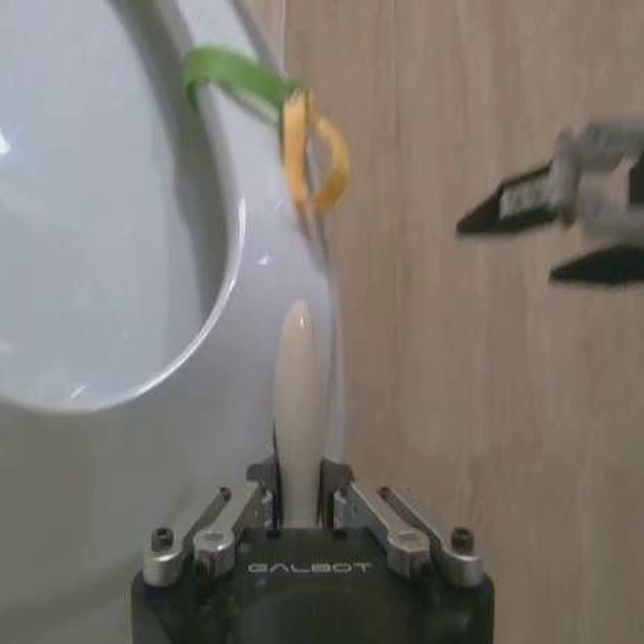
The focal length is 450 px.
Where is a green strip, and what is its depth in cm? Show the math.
Location: (208, 62)
Endpoints: (183, 75), (282, 79)
Apparent size = √((282 - 183)² + (79 - 75)²) = 99 px
Actual size ≈ 7.6 cm
Depth = focal length × actual size / apparent size = 450 × 7.6 / 99 = 34.5 cm
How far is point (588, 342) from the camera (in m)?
0.502
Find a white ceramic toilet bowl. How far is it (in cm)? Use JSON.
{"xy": [76, 258], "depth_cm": 28.6}
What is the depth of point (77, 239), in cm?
28.9
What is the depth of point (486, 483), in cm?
57.2
